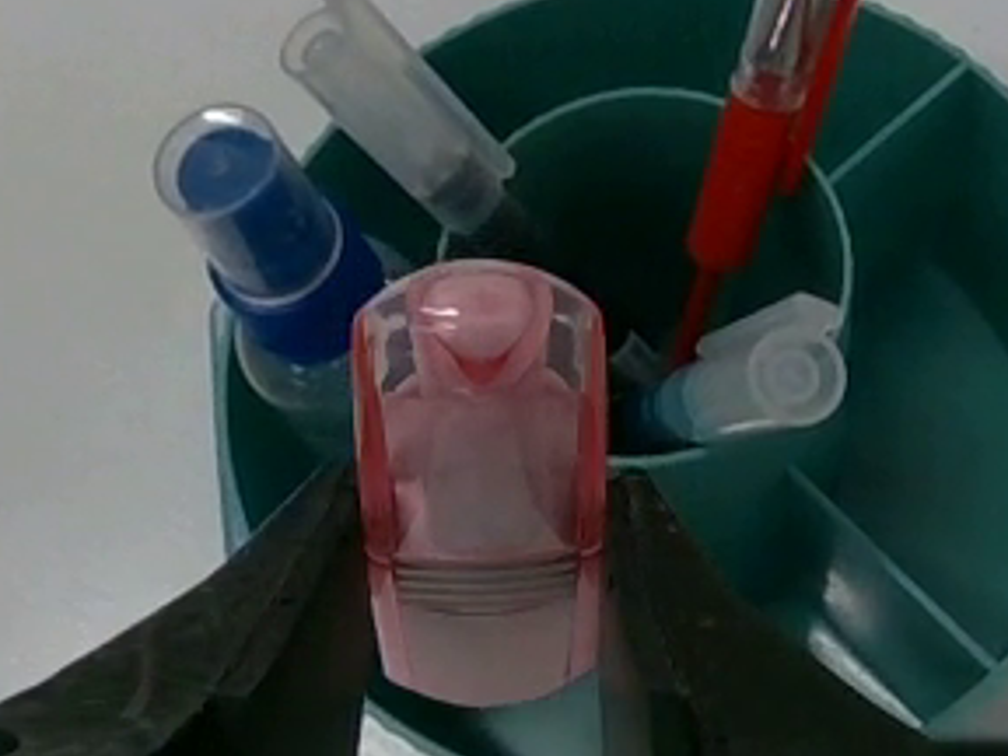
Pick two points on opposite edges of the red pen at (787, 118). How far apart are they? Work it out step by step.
Physical span ≈ 1.4 cm
Edge pixels: (731, 102), (818, 128)
Span in the image = √((818 - 731)² + (128 - 102)²) = 91 px
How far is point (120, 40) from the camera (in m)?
0.394
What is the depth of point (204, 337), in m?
0.347
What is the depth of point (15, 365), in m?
0.353
